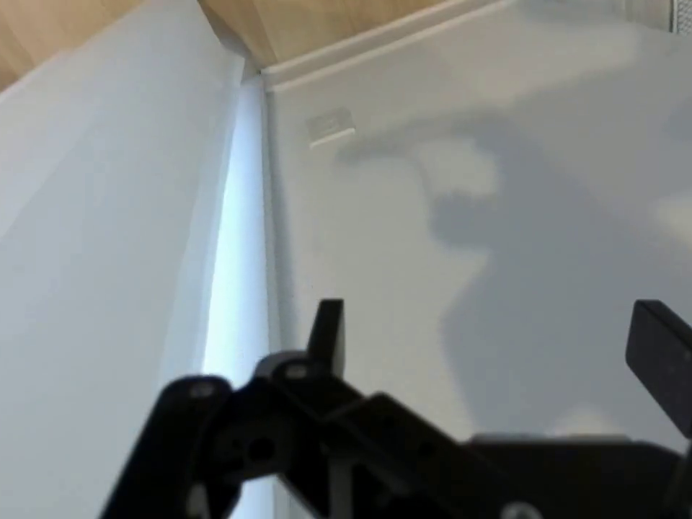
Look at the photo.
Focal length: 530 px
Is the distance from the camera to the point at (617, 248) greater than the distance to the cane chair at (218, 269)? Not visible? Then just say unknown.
unknown

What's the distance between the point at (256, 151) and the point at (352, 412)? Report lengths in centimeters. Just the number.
72.2

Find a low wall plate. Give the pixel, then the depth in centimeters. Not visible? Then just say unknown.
(330, 127), 76.5 cm

